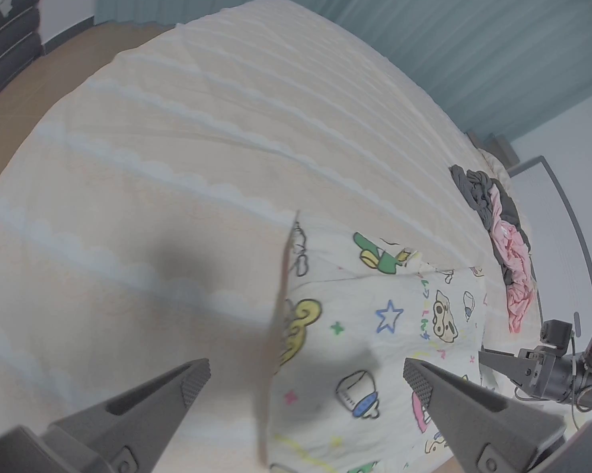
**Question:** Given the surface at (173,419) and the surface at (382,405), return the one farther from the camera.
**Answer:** the surface at (382,405)

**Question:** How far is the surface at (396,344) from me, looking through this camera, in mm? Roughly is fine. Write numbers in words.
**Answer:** one hundred ten millimetres

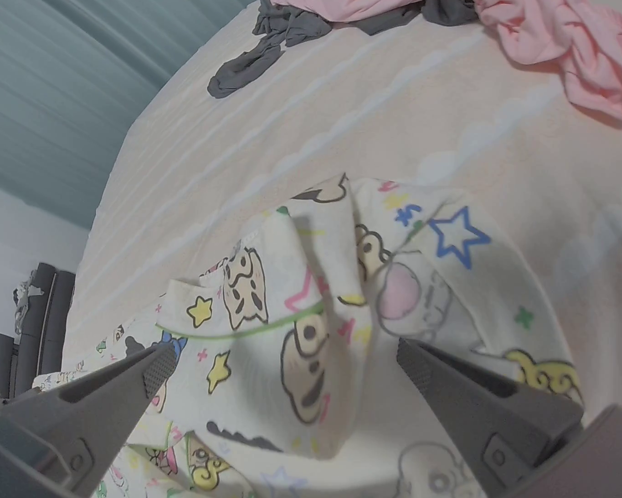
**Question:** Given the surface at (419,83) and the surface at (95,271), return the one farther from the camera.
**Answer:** the surface at (95,271)

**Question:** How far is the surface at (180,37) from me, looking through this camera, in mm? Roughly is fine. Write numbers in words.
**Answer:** eight hundred fifty millimetres

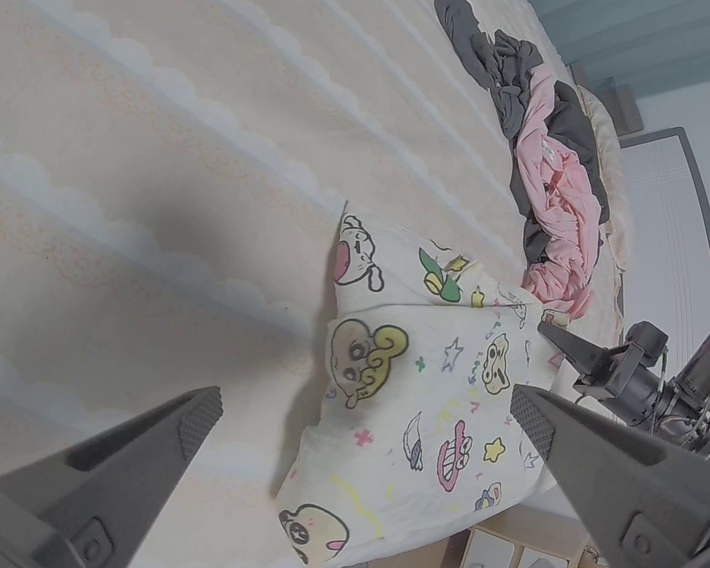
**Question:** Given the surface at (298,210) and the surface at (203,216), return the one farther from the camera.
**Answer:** the surface at (298,210)

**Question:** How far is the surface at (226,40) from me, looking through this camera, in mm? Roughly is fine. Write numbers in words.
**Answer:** one hundred forty-one millimetres

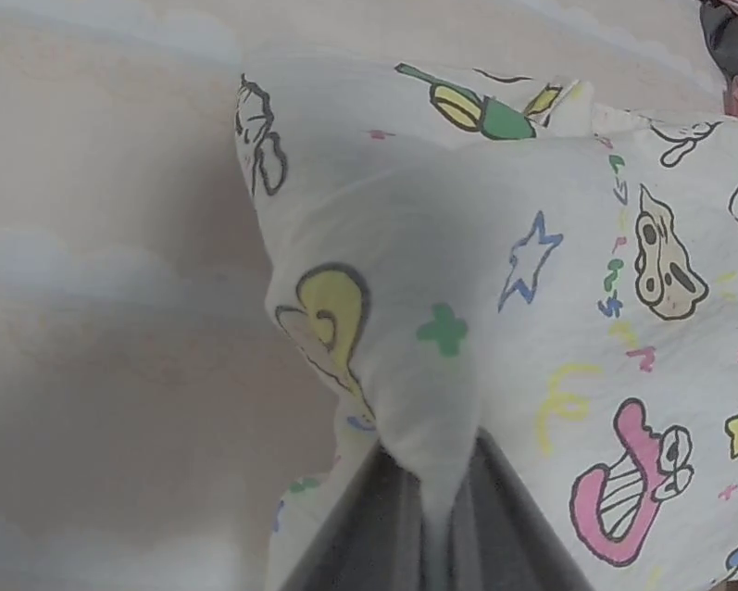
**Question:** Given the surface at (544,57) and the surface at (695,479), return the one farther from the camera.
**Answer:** the surface at (544,57)

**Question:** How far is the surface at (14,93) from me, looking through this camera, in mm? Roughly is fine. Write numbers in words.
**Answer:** one hundred fifteen millimetres

